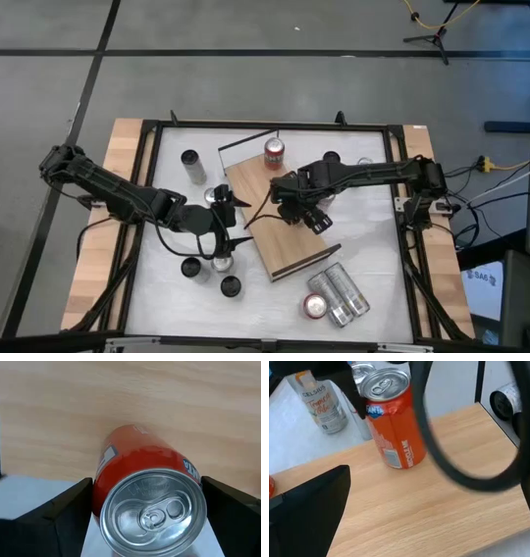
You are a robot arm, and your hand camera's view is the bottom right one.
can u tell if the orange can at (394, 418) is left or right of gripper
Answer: The orange can at (394, 418) is positioned to the gripper's left.
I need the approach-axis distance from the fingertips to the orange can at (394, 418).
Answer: The axial distance from the jaws to the orange can at (394, 418) is 0.137m.
